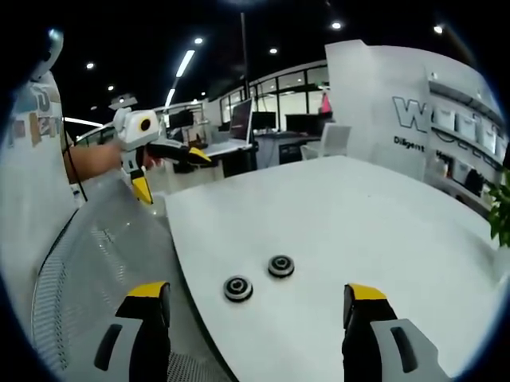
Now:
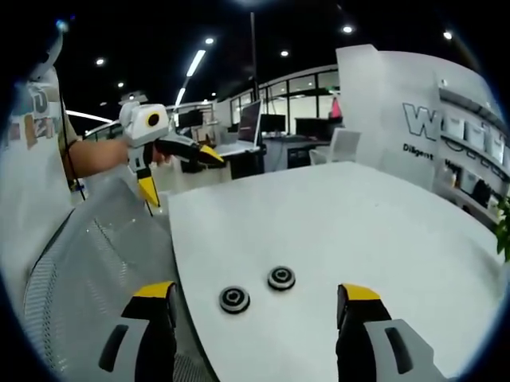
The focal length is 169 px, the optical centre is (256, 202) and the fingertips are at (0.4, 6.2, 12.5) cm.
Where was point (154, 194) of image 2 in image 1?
[147, 193]
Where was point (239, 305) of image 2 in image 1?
[243, 294]
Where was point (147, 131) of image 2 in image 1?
[140, 136]
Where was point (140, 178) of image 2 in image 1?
[134, 178]
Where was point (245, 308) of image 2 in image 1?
[248, 296]
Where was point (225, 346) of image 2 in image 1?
[232, 334]
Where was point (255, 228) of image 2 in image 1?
[252, 221]
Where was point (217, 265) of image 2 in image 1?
[218, 257]
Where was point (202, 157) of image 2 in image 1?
[192, 158]
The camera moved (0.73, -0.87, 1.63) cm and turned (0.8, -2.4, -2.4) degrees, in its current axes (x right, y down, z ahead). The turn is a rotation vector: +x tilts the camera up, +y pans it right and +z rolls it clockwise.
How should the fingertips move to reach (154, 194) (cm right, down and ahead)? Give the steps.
Match in image 1: (147, 193)
Lens distortion: too large to triangulate
Estimated depth ≈ 21.4 cm
Right of the camera ≈ -15.0 cm
Down from the camera ≈ -1.2 cm
From the fingertips = (right, down, depth) - fingertips = (-15.0, -1.2, 21.4) - (0.4, 6.2, 12.5) = (-15.4, -7.4, 8.9) cm
Between the fingers? no
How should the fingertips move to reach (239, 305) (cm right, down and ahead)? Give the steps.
Match in image 1: (243, 294)
Lens distortion: too large to triangulate
Estimated depth ≈ 19.5 cm
Right of the camera ≈ -2.3 cm
Down from the camera ≈ 13.8 cm
From the fingertips = (right, down, depth) - fingertips = (-2.3, 13.8, 19.5) - (0.4, 6.2, 12.5) = (-2.7, 7.6, 7.0) cm
Between the fingers? no
